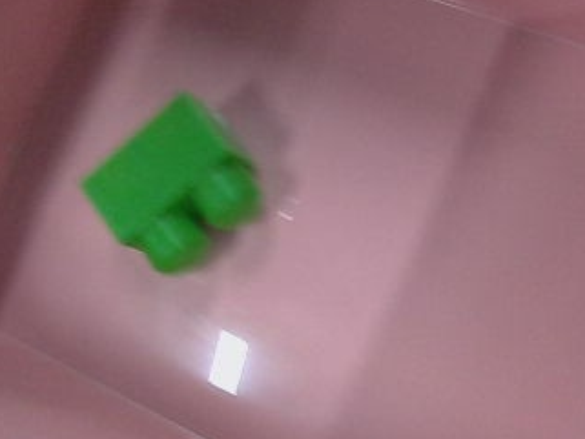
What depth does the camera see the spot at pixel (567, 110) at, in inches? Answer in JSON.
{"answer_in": 13.7}
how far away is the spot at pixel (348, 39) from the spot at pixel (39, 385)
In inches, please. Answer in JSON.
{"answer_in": 8.2}
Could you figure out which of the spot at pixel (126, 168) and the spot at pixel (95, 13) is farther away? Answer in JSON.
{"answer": "spot at pixel (95, 13)"}
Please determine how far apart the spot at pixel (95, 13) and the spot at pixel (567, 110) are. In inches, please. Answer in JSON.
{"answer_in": 9.4}
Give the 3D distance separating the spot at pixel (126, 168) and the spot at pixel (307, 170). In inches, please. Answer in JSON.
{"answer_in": 3.1}
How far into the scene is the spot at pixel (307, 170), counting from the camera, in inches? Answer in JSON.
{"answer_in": 15.1}
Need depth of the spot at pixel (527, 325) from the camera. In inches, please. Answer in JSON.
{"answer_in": 13.4}
